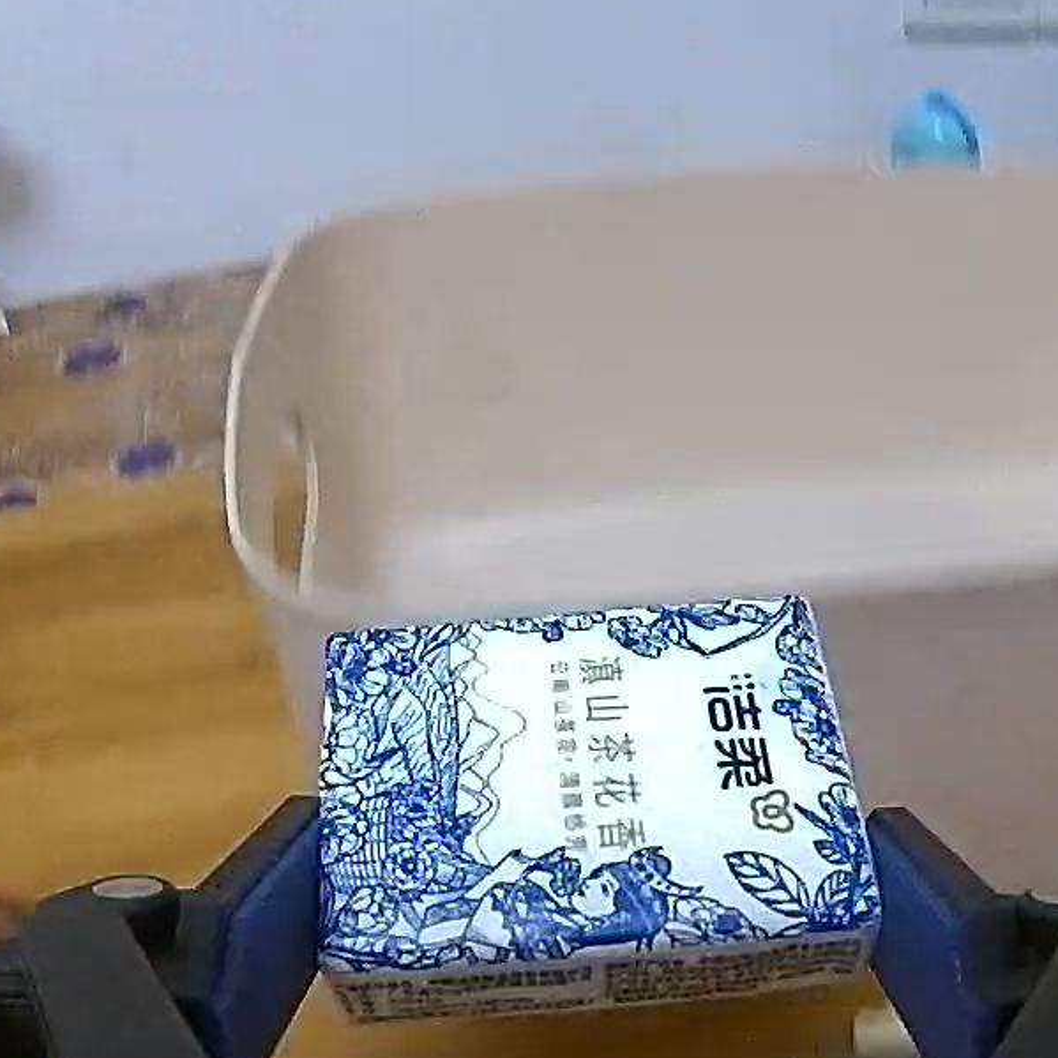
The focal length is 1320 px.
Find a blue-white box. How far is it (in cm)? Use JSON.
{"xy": [566, 808], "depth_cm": 14.5}
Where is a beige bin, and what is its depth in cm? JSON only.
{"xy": [958, 408], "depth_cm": 44.3}
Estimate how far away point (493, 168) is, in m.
0.670
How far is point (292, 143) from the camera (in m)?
0.628
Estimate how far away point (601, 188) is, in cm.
39.0
